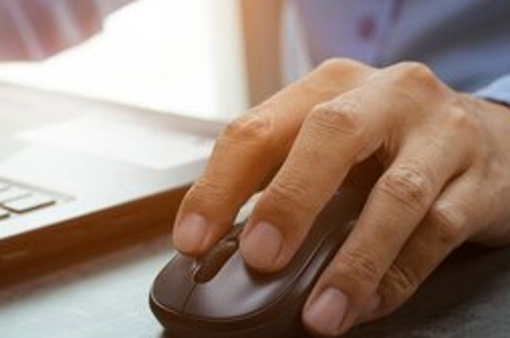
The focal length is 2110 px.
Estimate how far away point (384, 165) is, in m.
0.810
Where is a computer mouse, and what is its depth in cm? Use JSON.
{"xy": [244, 290], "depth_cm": 76.4}
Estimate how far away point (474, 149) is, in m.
0.822
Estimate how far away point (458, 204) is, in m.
0.798
